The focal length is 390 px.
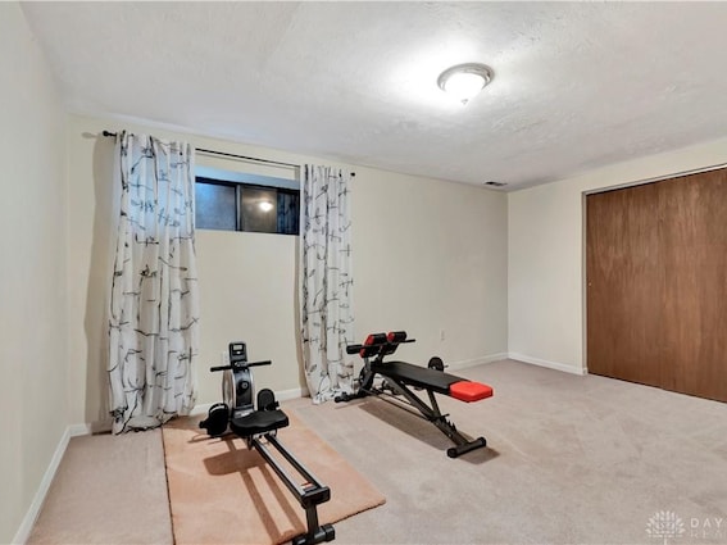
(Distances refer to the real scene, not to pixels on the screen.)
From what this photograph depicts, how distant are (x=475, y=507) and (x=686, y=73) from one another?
2652mm

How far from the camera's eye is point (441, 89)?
92.7 inches

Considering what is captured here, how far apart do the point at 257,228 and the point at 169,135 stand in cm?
101

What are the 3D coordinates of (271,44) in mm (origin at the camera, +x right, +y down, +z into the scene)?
(-462, -1150, 1972)

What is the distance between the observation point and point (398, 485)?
2131 mm

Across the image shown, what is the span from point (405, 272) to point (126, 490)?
3.08 metres

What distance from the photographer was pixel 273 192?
12.4 ft

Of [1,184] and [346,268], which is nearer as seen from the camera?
[1,184]

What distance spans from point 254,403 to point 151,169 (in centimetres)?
190

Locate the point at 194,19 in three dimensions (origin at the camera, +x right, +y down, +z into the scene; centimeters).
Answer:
(-77, -116, 181)

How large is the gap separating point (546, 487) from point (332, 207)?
2.78 meters

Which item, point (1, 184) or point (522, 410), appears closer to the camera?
point (1, 184)

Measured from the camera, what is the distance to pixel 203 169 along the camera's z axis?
3373 millimetres

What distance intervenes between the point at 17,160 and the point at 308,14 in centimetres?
143

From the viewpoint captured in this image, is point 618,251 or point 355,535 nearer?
point 355,535

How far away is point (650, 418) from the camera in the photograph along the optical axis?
9.85ft

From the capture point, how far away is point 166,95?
2554mm

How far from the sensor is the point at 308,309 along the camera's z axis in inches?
142

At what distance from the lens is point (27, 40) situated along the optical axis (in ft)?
6.14

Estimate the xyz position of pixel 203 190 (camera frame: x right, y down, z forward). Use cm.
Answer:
(-140, -72, 346)

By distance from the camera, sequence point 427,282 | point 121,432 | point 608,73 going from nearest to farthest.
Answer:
1. point 608,73
2. point 121,432
3. point 427,282

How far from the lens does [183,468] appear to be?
2339 millimetres

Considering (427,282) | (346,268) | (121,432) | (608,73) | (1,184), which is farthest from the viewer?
(427,282)
